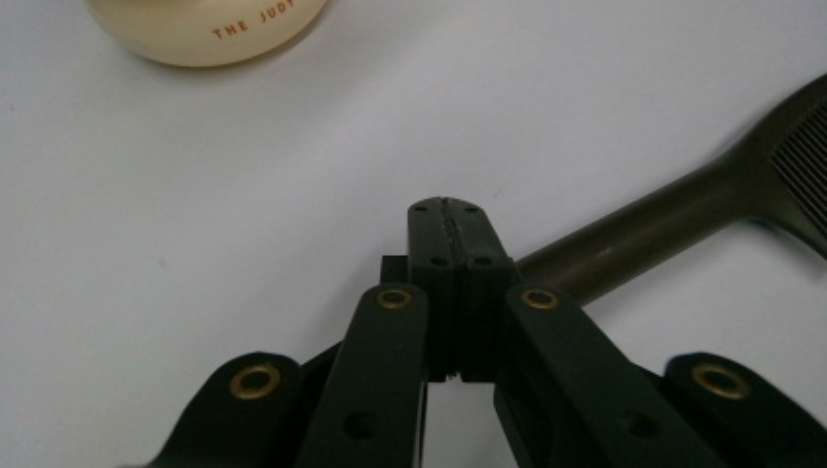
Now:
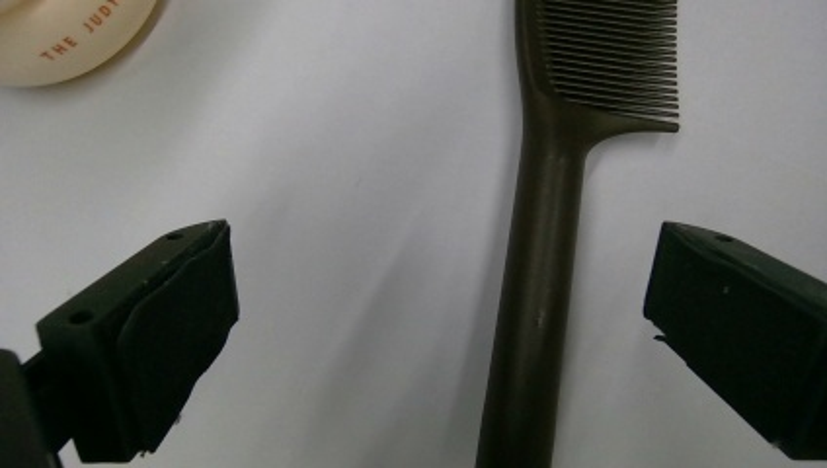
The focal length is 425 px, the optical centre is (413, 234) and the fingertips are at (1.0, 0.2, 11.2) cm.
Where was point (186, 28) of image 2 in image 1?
[338, 41]
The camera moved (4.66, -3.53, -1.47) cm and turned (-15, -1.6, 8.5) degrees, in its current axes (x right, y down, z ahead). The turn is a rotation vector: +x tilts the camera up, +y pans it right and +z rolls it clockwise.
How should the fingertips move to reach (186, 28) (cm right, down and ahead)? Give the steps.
Same point in image 1: (338, 41)
Lens distortion: small
With the camera's turn undone = (338, 41) rotated by (15, 1.6, -8.5) degrees = (297, -97)
Shift in y = -97 − 28 = -125 px
Pixels from centre = -97 − 234 = -331 px
Depth = (focal length × move down − pixels from centre × move ahead) / shift = (425 × (-3.53) − (-331) × (-1.47)) / (-125) = (-1500.25 − 486.57) / (-125) = -1986.82 / (-125) = 15.9 cm
Right of the camera = (x − centre x) × depth / focal length = (186 − 413) × 15.9 / 425 = -8.5 cm
Down from the camera = (y − centre y) × depth / focal length = (28 − 234) × 15.9 / 425 = -7.7 cm
From the fingertips = (right, down, depth) − fingertips = (-8.5, -7.7, 15.9) − (1.0, 0.2, 11.2) = (-9.5, -7.9, 4.7) cm
Between the fingers? no
